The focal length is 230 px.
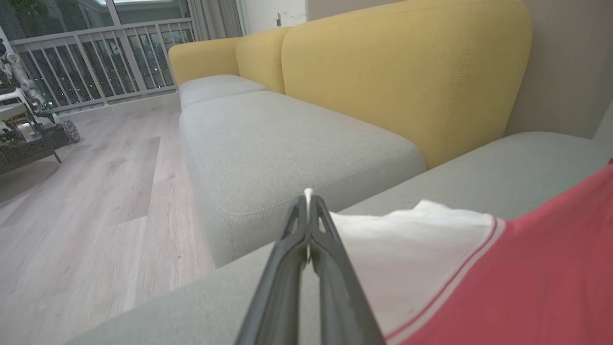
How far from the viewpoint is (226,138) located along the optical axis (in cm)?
68.7

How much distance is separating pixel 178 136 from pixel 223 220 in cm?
180.1

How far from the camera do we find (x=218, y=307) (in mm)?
238

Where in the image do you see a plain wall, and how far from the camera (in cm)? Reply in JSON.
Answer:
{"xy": [560, 63], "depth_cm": 56.2}

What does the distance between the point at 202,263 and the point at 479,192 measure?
778mm

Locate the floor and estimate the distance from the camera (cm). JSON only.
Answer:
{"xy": [95, 215], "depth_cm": 105.6}

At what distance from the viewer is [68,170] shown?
1.541m

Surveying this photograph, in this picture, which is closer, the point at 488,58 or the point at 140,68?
the point at 488,58

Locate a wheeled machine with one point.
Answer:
[29, 129]

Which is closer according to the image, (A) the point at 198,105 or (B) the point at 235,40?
(A) the point at 198,105

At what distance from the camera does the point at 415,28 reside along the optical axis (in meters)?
0.589

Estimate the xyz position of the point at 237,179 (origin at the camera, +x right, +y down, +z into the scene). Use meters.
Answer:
(-0.147, -0.006, 0.499)

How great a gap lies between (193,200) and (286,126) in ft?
2.137

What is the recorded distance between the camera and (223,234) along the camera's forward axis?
437 millimetres

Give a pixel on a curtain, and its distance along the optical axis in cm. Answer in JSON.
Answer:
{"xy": [211, 18], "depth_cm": 291.2}

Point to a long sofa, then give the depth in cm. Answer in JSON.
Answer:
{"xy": [287, 138], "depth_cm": 62.6}

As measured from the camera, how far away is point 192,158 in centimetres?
69.9

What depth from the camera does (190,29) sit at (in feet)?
9.923

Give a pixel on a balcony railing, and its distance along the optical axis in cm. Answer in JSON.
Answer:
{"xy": [95, 63], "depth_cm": 276.4}

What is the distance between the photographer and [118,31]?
2732 millimetres

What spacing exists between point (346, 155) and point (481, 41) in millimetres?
389

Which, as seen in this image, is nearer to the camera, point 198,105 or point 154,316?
point 154,316

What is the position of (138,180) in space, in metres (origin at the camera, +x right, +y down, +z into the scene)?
(-0.963, -0.008, 1.315)
